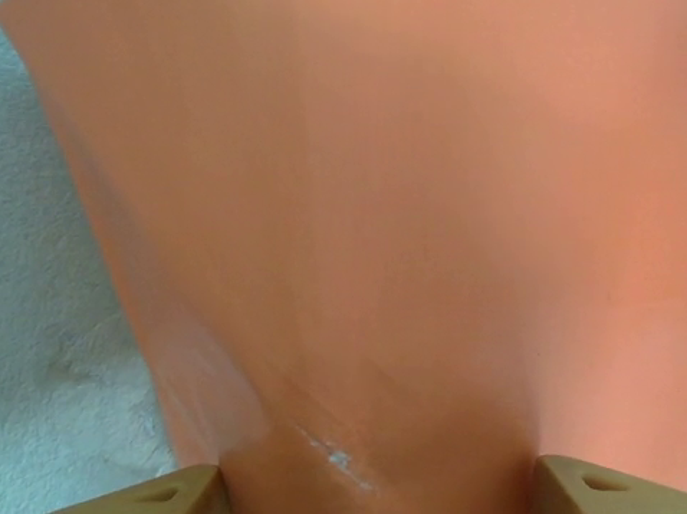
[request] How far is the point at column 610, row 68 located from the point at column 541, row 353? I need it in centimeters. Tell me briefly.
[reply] Close to 6.0 cm.
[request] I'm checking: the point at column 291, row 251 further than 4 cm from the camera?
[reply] Yes
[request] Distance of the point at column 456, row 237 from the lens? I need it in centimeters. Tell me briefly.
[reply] I'd estimate 9.1 cm.
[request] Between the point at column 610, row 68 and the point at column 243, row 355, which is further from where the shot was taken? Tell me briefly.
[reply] The point at column 610, row 68 is deeper.
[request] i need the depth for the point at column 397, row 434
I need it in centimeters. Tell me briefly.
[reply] Roughly 8.4 cm.
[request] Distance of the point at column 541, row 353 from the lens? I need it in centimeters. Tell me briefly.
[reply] Maybe 9.9 cm.
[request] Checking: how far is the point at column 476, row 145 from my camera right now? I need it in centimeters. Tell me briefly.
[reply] Depth: 9.4 cm.
